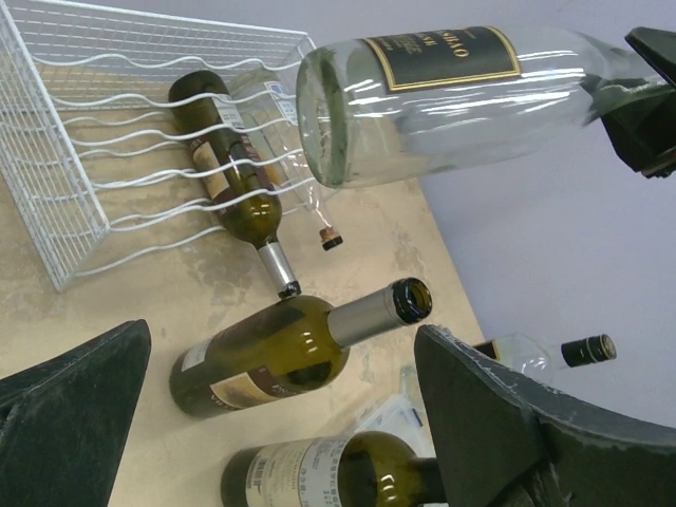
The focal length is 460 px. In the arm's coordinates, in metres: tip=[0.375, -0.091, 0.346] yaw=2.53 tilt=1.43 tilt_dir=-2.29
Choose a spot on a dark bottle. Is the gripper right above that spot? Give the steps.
Dark bottle: pixel (249, 219)
Spot straight below the gripper: (49, 452)
Gap right in the image ≈ 0.133 m
Gap up in the image ≈ 0.259 m
Image right, in the arm's axes = (cos(yaw), sin(yaw)) = (cos(2.53), sin(2.53)) = (-0.819, 0.574)
Image up, in the arm's axes = (-sin(yaw), cos(yaw)) = (-0.574, -0.819)
Move = gap right * image right + gap up * image up = 0.133 * (-0.819, 0.574) + 0.259 * (-0.574, -0.819) = (-0.258, -0.136) m
Target = tip + move = (0.375, -0.091) + (-0.258, -0.136) = (0.117, -0.227) m
Distance to move = sqrt((-0.258)^2 + (-0.136)^2) = 0.292 m
Lined up (within 0.02 m)? 0.292 >= 0.02, so no
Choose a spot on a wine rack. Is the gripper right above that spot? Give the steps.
Wine rack: pixel (85, 62)
Spot straight below the gripper: (49, 452)
Gap right in the image ≈ -0.080 m (measured in the arm's xy plane; from this camera angle, the point appears right of the landing spot)
Gap up in the image ≈ 0.303 m
Image right, in the arm's axes = (cos(yaw), sin(yaw)) = (cos(2.53), sin(2.53)) = (-0.819, 0.574)
Image up, in the arm's axes = (-sin(yaw), cos(yaw)) = (-0.574, -0.819)
Move = gap right * image right + gap up * image up = -0.080 * (-0.819, 0.574) + 0.303 * (-0.574, -0.819) = (-0.108, -0.294) m
Target = tip + move = (0.375, -0.091) + (-0.108, -0.294) = (0.267, -0.385) m
Distance to move = sqrt((-0.108)^2 + (-0.294)^2) = 0.313 m
Lined up (within 0.02 m)? 0.313 >= 0.02, so no
